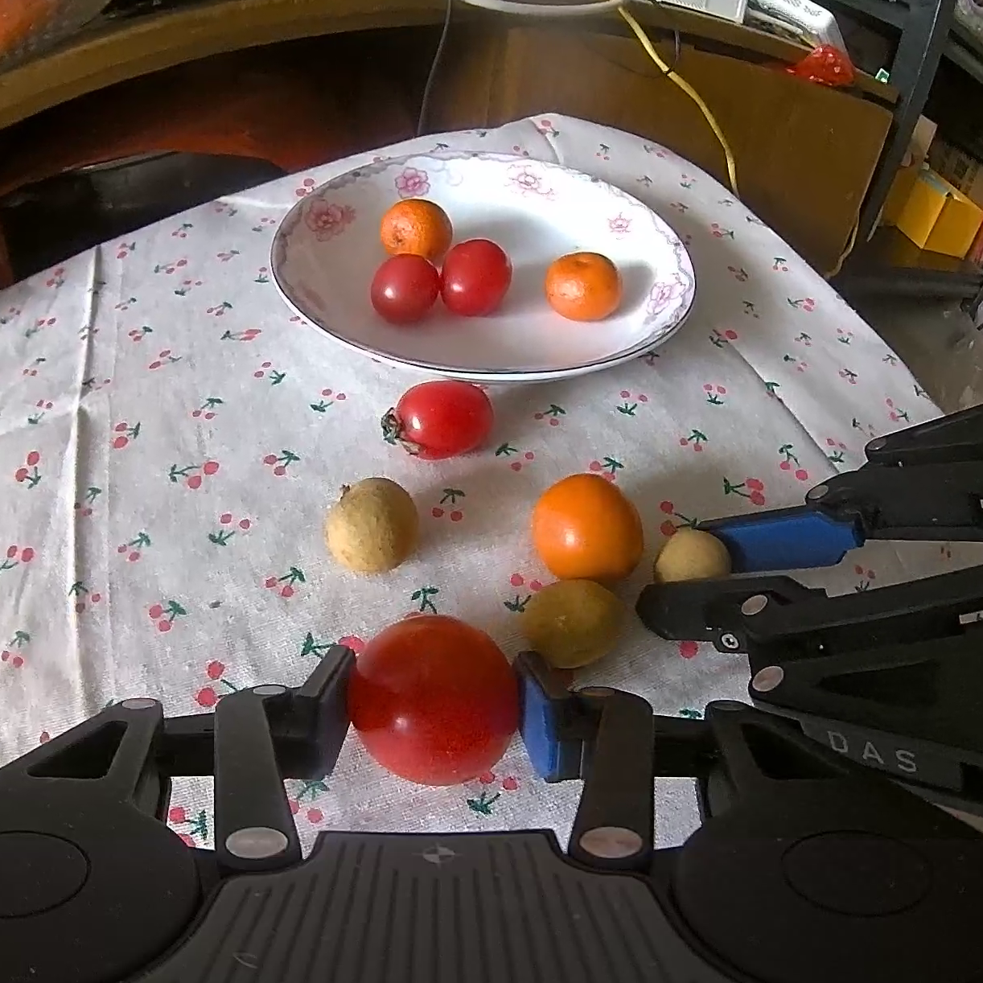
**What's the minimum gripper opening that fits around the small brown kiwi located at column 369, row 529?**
I'd put it at 28mm.

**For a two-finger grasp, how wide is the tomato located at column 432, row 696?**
I'd say 37mm.

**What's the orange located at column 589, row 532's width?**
My estimate is 33mm.

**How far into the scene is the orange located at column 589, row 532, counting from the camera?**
About 168mm from the camera.

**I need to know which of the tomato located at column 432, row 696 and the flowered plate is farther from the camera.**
The flowered plate, it's more distant.

